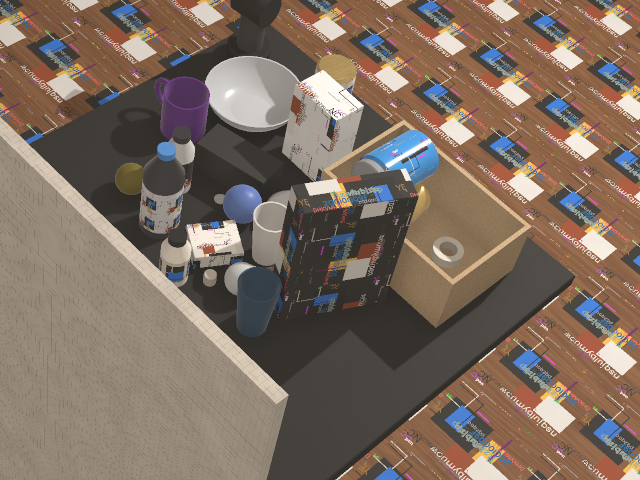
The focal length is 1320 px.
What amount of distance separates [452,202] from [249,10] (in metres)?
0.508

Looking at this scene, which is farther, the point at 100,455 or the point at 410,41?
the point at 410,41

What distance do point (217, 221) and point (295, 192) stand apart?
0.296m

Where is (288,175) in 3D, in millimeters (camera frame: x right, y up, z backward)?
(-56, 115, -2352)

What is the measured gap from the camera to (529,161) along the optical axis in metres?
3.423

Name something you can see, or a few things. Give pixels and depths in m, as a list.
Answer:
- ball (241,203): 2.216 m

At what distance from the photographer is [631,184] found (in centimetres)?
343.0

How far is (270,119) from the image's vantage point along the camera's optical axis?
2425 millimetres

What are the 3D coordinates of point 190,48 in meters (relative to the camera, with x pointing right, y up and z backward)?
(-0.342, 0.505, -3.487)

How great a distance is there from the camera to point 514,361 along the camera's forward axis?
3.014m

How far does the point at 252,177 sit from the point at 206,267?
17.9 cm

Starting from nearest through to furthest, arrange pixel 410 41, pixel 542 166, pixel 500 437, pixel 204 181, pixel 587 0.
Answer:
pixel 204 181 < pixel 500 437 < pixel 542 166 < pixel 410 41 < pixel 587 0

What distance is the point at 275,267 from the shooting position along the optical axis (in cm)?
211.8

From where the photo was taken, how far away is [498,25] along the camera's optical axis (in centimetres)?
374.3

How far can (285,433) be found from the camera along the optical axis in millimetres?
2020

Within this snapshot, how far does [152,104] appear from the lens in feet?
7.899

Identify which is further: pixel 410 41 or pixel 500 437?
pixel 410 41

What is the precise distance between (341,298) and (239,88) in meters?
0.516
